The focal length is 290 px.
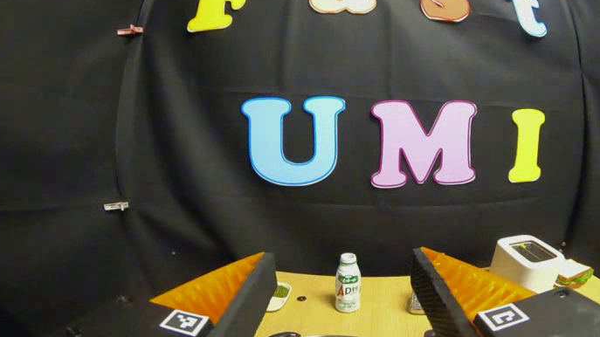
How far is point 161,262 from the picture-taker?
3.019 ft

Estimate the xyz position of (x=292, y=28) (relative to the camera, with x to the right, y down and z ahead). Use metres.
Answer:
(-0.038, -0.521, 0.818)

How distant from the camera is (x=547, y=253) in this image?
0.463 metres

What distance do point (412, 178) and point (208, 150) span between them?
2.185 ft

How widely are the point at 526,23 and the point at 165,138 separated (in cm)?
145.3

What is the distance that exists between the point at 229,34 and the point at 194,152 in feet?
1.551

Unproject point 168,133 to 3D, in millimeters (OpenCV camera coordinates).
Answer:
(-462, -122, 894)

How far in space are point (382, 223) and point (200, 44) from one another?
3.062 ft

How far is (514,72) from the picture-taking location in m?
0.719

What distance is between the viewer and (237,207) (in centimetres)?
90.5

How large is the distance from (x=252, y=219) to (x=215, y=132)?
345 mm

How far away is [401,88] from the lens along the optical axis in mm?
802

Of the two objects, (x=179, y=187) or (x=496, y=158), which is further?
(x=179, y=187)

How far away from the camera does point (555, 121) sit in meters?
0.700

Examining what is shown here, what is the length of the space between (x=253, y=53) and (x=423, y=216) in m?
0.825

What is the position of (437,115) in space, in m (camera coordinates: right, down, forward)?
(0.436, -0.180, 0.792)

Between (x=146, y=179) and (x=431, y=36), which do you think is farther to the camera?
(x=146, y=179)

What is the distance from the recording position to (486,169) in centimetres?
77.0

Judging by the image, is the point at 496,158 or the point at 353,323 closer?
the point at 353,323

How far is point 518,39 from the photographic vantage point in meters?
0.697

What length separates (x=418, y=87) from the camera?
2.602 feet
